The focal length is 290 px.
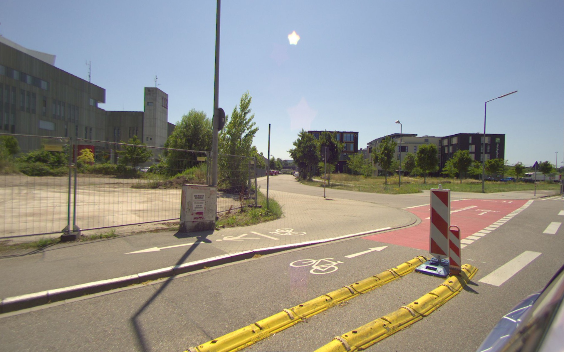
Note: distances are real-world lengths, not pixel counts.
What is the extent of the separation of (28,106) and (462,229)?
79.5 meters

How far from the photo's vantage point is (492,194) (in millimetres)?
24345

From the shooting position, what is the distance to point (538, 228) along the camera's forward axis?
8.58 metres

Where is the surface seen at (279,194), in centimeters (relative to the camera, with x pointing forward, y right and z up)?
(1912, 7, -141)

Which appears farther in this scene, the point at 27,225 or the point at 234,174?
the point at 234,174

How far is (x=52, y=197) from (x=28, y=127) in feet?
211

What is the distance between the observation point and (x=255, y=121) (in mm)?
19583

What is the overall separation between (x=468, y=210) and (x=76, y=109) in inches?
3469

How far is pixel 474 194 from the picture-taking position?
23.9m

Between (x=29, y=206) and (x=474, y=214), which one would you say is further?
(x=474, y=214)

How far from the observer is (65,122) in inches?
2807

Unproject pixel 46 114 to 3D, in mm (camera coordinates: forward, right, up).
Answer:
(65500, -52113, 12556)

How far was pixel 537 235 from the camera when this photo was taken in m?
7.58

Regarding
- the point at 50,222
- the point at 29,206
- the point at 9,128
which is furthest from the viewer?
the point at 9,128

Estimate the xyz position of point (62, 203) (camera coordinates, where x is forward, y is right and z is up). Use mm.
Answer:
(11596, -8566, -1169)

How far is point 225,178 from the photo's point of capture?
20.8m

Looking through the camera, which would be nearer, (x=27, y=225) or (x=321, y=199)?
(x=27, y=225)

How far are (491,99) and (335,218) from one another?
26088mm

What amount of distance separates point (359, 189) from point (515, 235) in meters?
19.4

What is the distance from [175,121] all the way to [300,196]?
2652 centimetres

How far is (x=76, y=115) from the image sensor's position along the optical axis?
7510 cm

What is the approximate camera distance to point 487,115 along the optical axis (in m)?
27.2

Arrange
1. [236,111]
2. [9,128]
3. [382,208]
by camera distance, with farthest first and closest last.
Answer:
[9,128]
[236,111]
[382,208]
